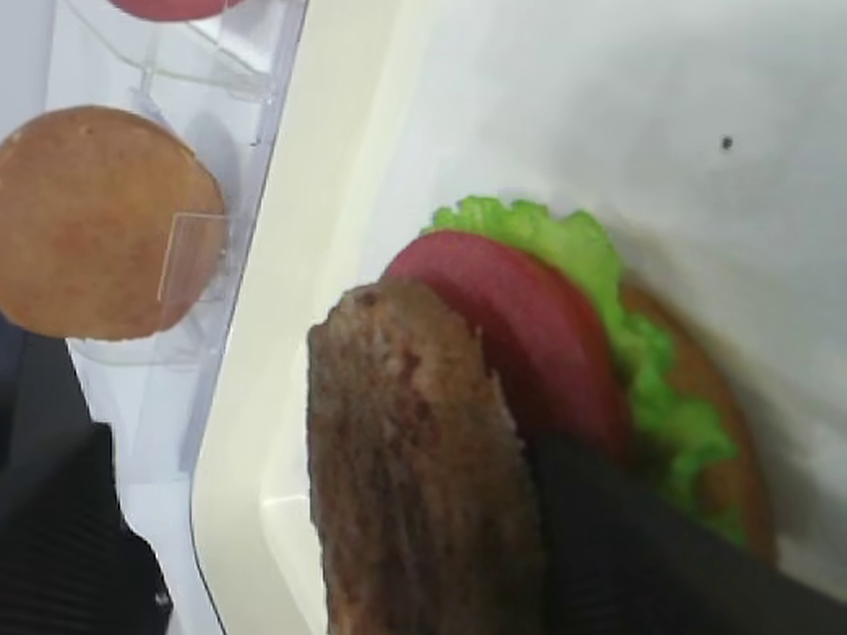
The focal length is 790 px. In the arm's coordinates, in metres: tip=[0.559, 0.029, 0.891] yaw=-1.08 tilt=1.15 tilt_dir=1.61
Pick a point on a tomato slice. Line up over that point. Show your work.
Tomato slice: at (523, 336)
Spot straight below the gripper: (403, 460)
Offset right in the image ≈ 0.004 m
Offset up in the image ≈ 0.020 m
Image right, in the arm's axes = (cos(yaw), sin(yaw)) = (cos(-1.08), sin(-1.08)) = (0.471, -0.882)
Image up, in the arm's axes = (-sin(yaw), cos(yaw)) = (0.882, 0.471)
Move = offset right × image right + offset up × image up = 0.004 × (0.471, -0.882) + 0.020 × (0.882, 0.471) = (0.020, 0.006) m
Target = tip + move = (0.559, 0.029) + (0.020, 0.006) = (0.579, 0.035) m
Length of the move = √(0.020² + 0.006²) = 0.021 m
Already lined up (within 0.02 m)? 0.021 ≥ 0.02, so no
